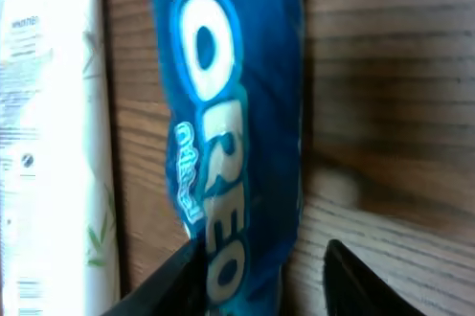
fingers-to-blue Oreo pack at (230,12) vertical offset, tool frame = 7 centimetres up
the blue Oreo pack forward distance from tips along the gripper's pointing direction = 2 centimetres
